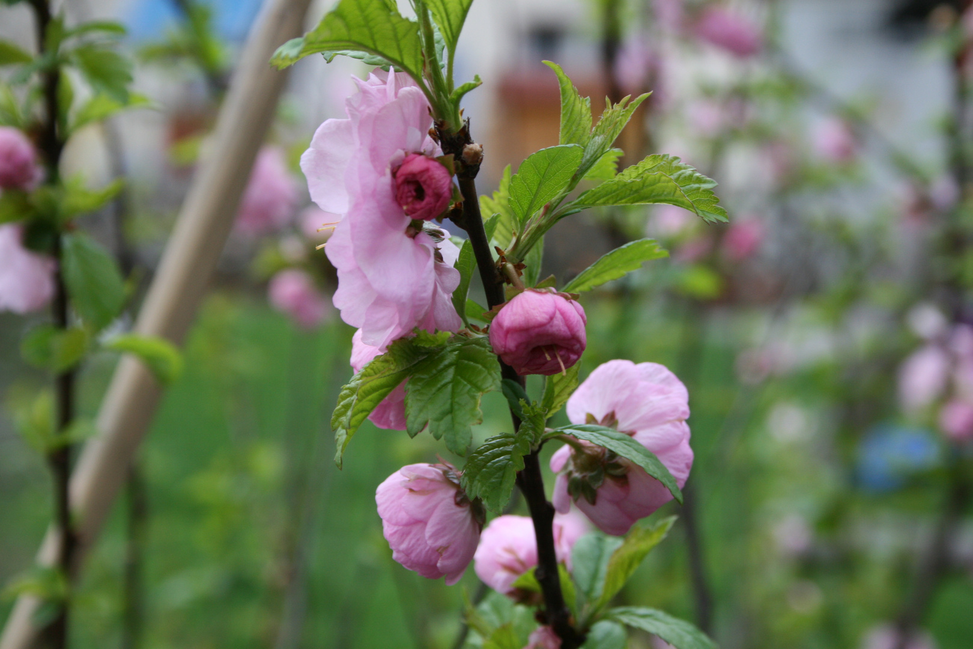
Tell me the distance from the viewpoint to the pink flower bud located at [429, 521]. [centimeters] Round it. Leave out the unit.
15
Report the depth value at the surface at [411, 536]. [centimeters] Round it. Leave out the unit.
15
How far is the green leaf located at [657, 188] from me, looking through this camera (centimeters)? Round it. Leave out the unit.
14
I want to know how far the surface at [429, 72] is from the camera. [centimeters] Round it. Leave out the unit.
14
